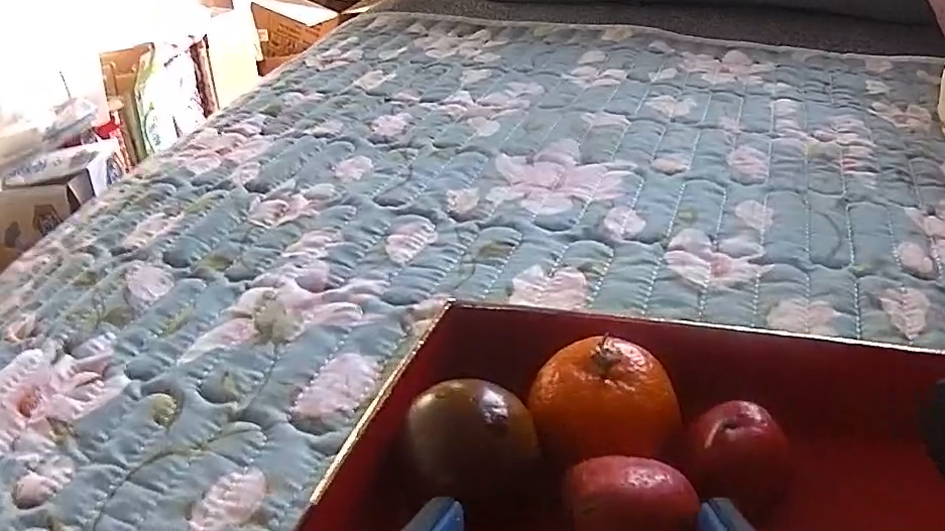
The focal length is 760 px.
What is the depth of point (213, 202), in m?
0.338
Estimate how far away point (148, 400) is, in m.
0.228
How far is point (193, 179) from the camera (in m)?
0.362
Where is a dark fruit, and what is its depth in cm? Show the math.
Location: (471, 436)
Edge pixels: (406, 453), (533, 426)
Size in pixels = sqrt((533 - 406)**2 + (453 - 426)**2) = 130 px
Physical size ~ 3.2 cm
Depth = focal length * physical size / size in pixels = 760 * 3.2 / 130 = 18.7 cm
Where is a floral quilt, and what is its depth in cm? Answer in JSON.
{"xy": [152, 391], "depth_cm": 23.4}
